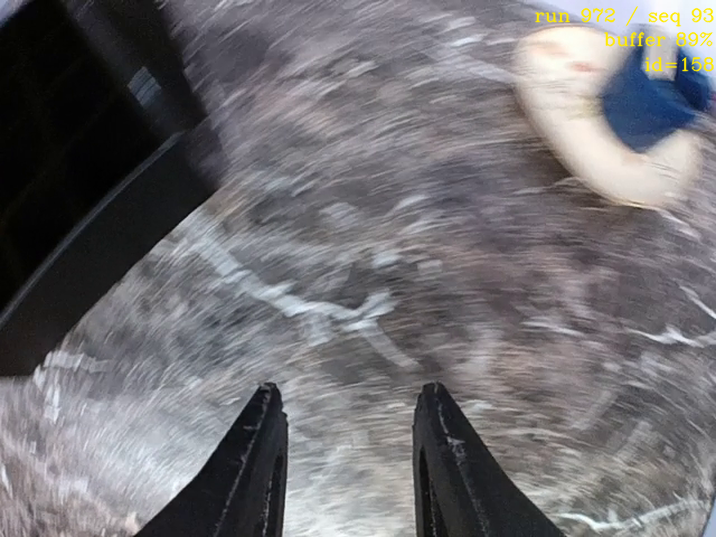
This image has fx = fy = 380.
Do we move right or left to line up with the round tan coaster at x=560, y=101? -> right
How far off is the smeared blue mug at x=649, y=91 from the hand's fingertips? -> 12.0 inches
